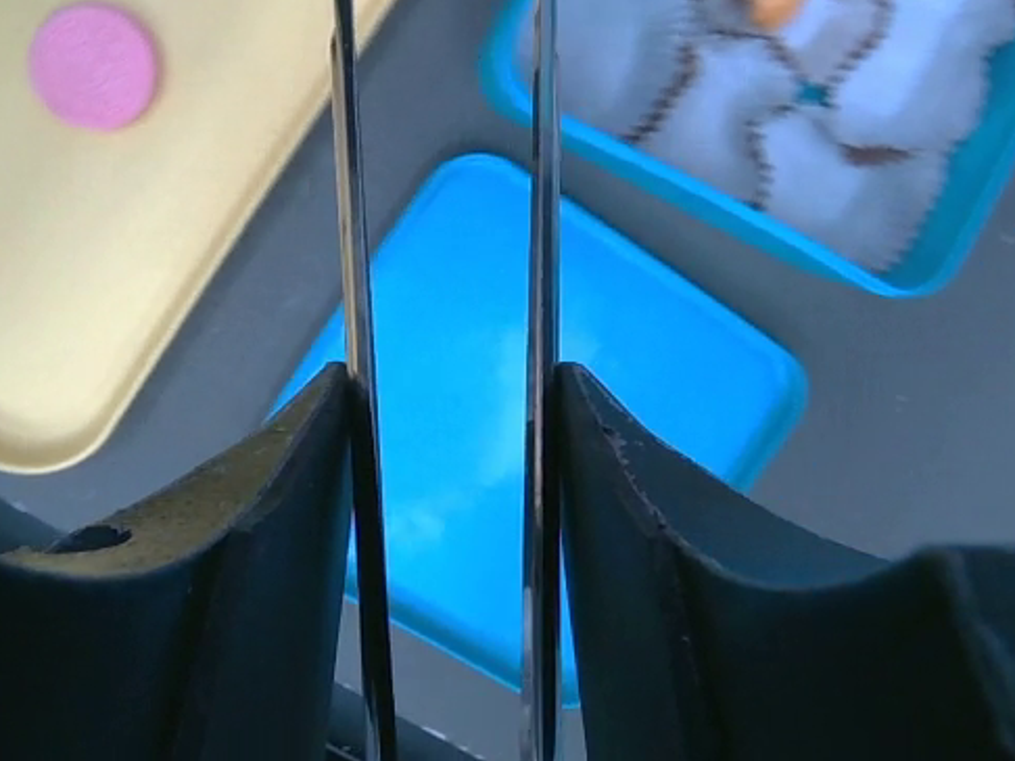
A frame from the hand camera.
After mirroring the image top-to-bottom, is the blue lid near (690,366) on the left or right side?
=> Right
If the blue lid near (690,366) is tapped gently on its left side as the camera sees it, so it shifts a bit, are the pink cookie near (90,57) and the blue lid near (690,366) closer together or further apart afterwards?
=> Further apart
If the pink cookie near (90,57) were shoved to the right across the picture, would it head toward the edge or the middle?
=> The middle
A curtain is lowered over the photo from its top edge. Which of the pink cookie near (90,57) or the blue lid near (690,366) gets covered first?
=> The pink cookie
